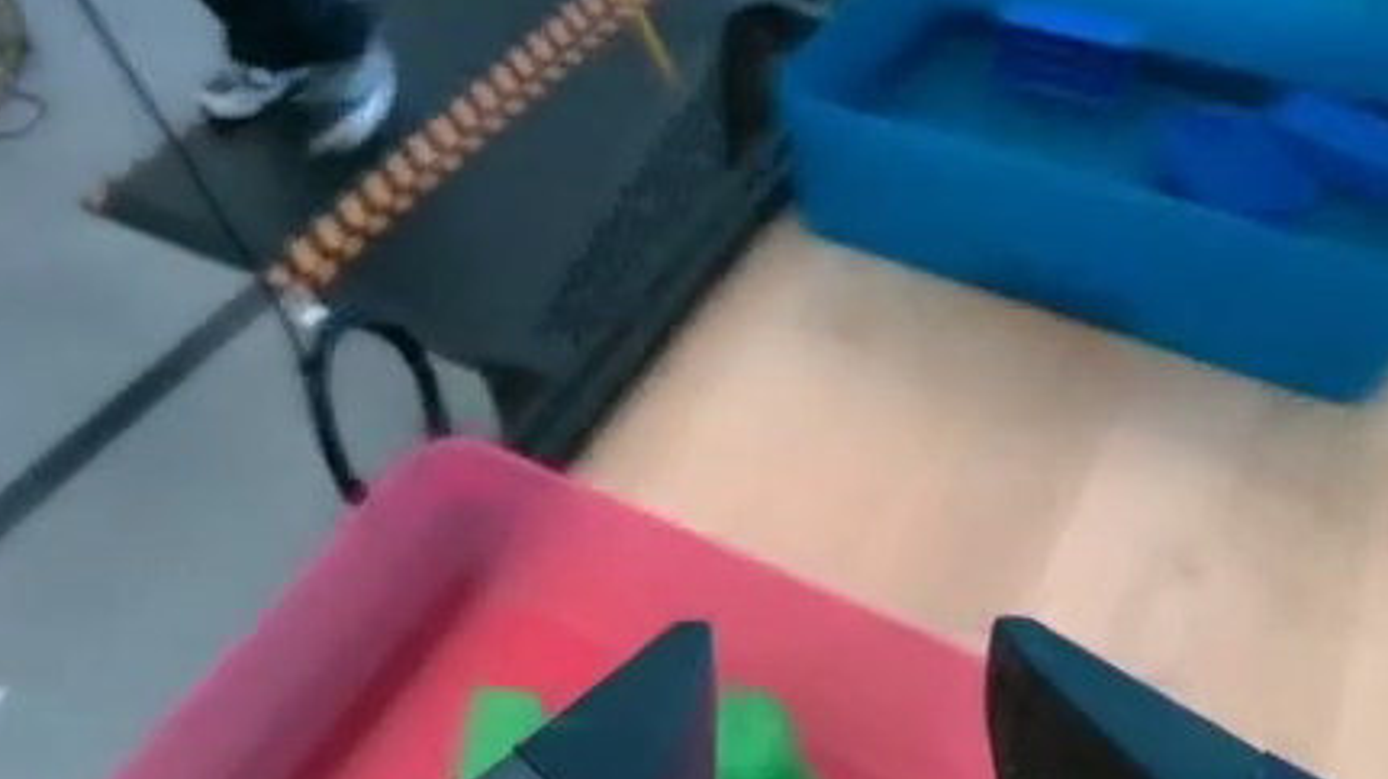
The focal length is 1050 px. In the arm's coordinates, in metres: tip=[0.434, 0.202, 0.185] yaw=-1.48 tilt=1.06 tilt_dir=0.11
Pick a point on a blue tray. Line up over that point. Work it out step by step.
Blue tray: pixel (1131, 268)
Going straight down, the gripper lands: below the image
Gap right in the image ~ 0.115 m
Gap up in the image ~ 0.241 m
Image right, in the arm's axes = (cos(yaw), sin(yaw)) = (cos(-1.48), sin(-1.48)) = (0.091, -0.996)
Image up, in the arm's axes = (-sin(yaw), cos(yaw)) = (0.996, 0.091)
Move = gap right * image right + gap up * image up = 0.115 * (0.091, -0.996) + 0.241 * (0.996, 0.091) = (0.251, -0.093) m
Goal = tip + move = (0.434, 0.202) + (0.251, -0.093) = (0.685, 0.109) m
Distance to move = sqrt(0.251**2 + (-0.093)**2) = 0.268 m
Lined up to begin with (within 0.02 m)? 0.268 >= 0.02, so no
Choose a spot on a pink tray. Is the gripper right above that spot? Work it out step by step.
Pink tray: pixel (413, 622)
Going straight down, the gripper lands: below the image
Gap right in the image ~ -0.118 m
Gap up in the image ~ 0.121 m
Image right, in the arm's axes = (cos(yaw), sin(yaw)) = (cos(-1.48), sin(-1.48)) = (0.091, -0.996)
Image up, in the arm's axes = (-sin(yaw), cos(yaw)) = (0.996, 0.091)
Move = gap right * image right + gap up * image up = -0.118 * (0.091, -0.996) + 0.121 * (0.996, 0.091) = (0.110, 0.129) m
Goal = tip + move = (0.434, 0.202) + (0.110, 0.129) = (0.544, 0.331) m
Distance to move = sqrt(0.110**2 + 0.129**2) = 0.170 m
Lined up (within 0.02 m)? 0.170 >= 0.02, so no
